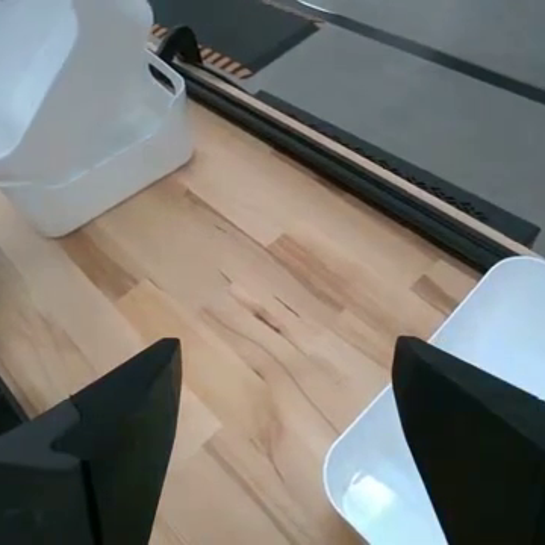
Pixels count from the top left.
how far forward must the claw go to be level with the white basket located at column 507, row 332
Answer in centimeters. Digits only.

21.6

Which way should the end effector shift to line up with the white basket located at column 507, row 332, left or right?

right

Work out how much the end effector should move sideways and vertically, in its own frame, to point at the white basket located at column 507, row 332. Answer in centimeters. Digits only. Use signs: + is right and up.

17.1, -10.4

